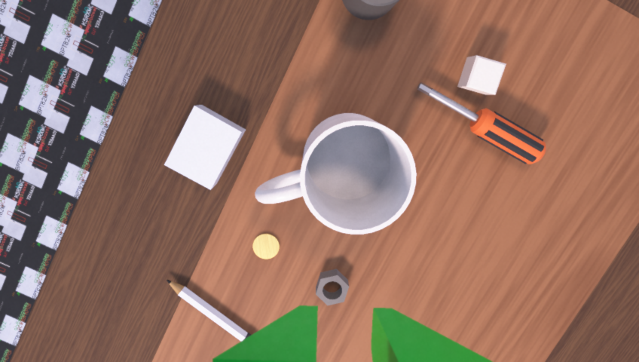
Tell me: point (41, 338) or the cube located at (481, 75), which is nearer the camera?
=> The nearer one is the cube located at (481, 75).
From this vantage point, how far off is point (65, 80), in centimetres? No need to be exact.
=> 104cm.
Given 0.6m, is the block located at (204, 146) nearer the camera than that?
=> yes
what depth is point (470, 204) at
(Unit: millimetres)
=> Close to 368mm.
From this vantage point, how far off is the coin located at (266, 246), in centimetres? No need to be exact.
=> 37cm, roughly.
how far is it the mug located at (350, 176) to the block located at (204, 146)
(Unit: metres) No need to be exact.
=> My estimate is 0.12m.
